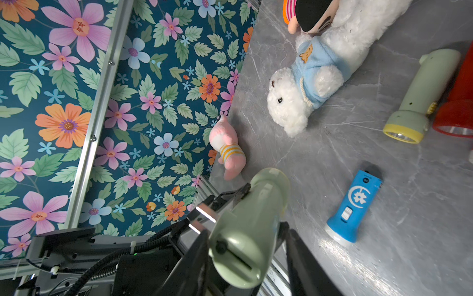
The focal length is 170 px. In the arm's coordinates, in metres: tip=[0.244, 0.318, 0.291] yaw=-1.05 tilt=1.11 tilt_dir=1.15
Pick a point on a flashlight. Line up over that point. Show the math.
Flashlight: at (250, 226)
Where the gripper would land: (378, 220)
Error right in the picture ≈ 0.001 m
Error up in the picture ≈ 0.006 m (measured parallel to the ground, though from here the point appears below the landing spot)
Picture right, in the arm's axes = (cos(yaw), sin(yaw)) = (cos(-1.05), sin(-1.05)) = (0.498, -0.867)
Picture up, in the arm's axes = (-sin(yaw), cos(yaw)) = (0.867, 0.498)
Move = error right × picture right + error up × picture up = 0.001 × (0.498, -0.867) + 0.006 × (0.867, 0.498) = (0.006, 0.002) m
Goal = tip + move = (0.244, 0.318) + (0.006, 0.002) = (0.250, 0.320) m
Distance to move = √(0.006² + 0.002²) = 0.006 m
Lined up to begin with (within 0.02 m)? 0.006 < 0.02, so yes
